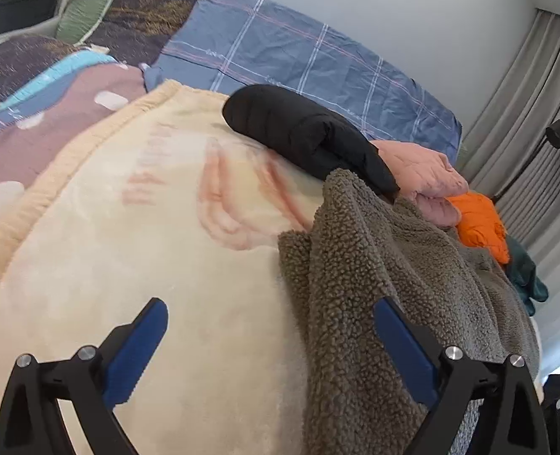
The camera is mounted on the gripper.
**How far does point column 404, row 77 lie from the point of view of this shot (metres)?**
Roughly 1.04 metres.

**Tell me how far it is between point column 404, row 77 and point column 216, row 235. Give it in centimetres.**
Roughly 132 centimetres.

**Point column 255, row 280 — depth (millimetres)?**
Roughly 203 millimetres.

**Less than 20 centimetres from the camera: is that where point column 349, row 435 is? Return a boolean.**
True

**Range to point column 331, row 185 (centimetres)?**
Roughly 26 centimetres.

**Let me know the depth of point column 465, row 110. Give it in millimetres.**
Roughly 1305 millimetres.

